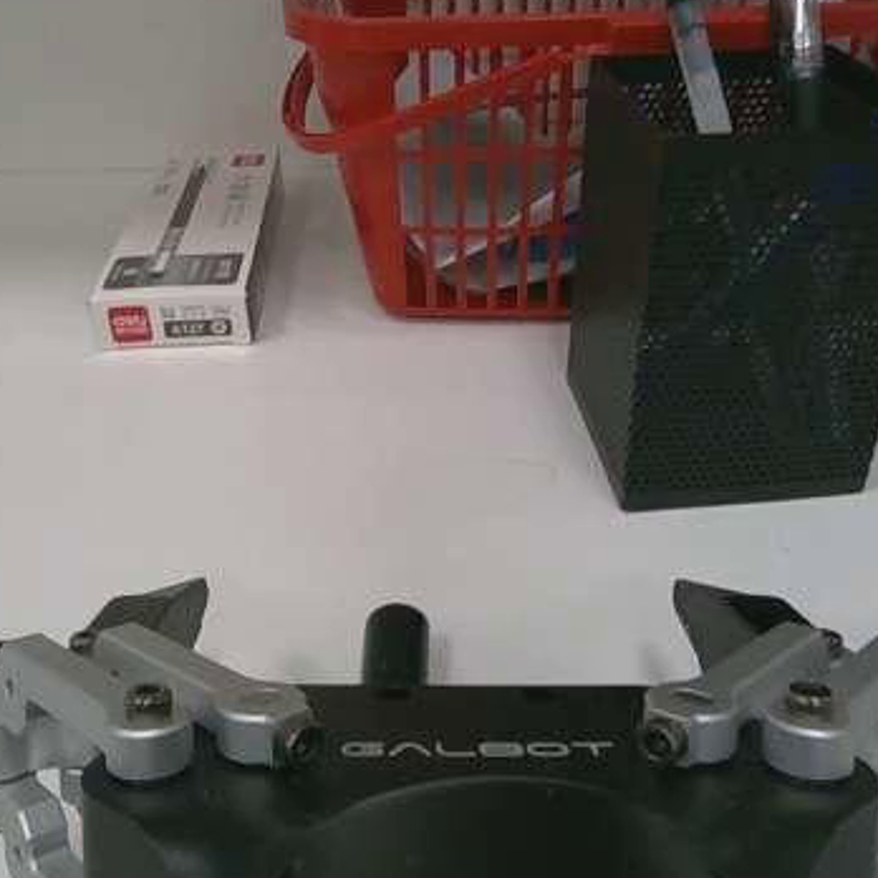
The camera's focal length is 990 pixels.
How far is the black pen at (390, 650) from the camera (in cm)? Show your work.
Physical size: about 1.5 cm
Opposite edges: (364, 650), (427, 650)
Size in the image = 427 - 364 = 63 px
Depth = focal length * physical size / size in the image = 990 * 1.5 / 63 = 23.6 cm
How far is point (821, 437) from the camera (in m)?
0.271
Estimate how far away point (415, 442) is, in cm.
31.3
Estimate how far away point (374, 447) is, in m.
0.311
